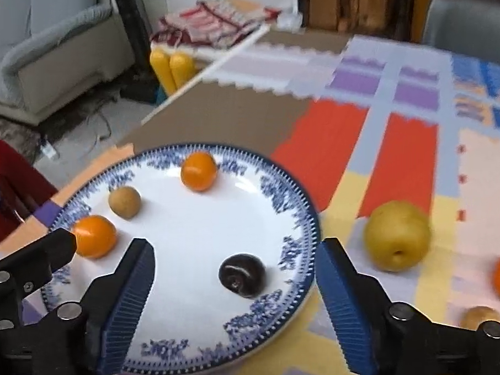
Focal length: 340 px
[request] Which is shorter in length in real life, the yellow pear or the dark plum?
[reply] The dark plum.
[request] To bring the yellow pear to the dark plum, is the motion to the right or to the left in the image?
[reply] Left.
[request] On the image's horizontal axis, does the blue-rimmed white plate located at <197, 325> fall left or right of the small brown fruit located at <480, 317>?
[reply] Left.
[request] Direction in the image for moving the yellow pear to the blue-rimmed white plate located at <197, 325>? Answer up or down.
[reply] Down.
[request] in the photo, does the yellow pear have to go down or up to get to the small brown fruit located at <480, 317>?
[reply] Down.
